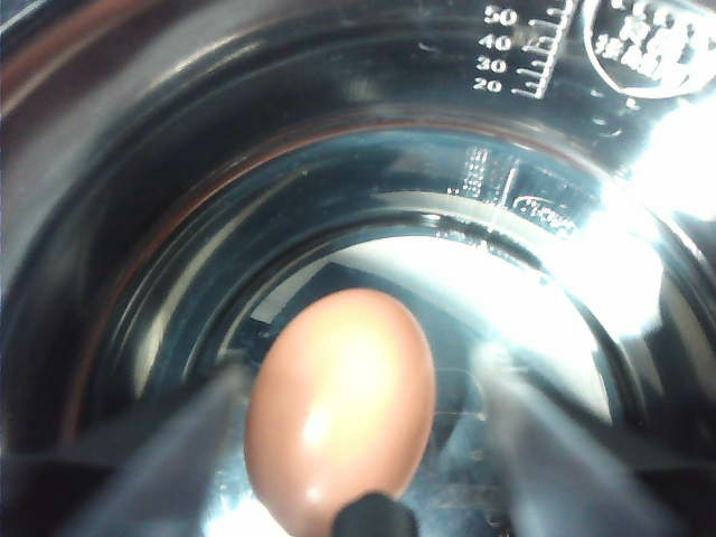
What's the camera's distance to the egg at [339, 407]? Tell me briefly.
Approximately 10.1 cm.
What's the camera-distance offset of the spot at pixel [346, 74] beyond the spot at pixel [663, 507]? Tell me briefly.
About 4.5 cm further away.
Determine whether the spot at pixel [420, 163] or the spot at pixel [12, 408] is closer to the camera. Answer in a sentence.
The spot at pixel [12, 408] is closer.
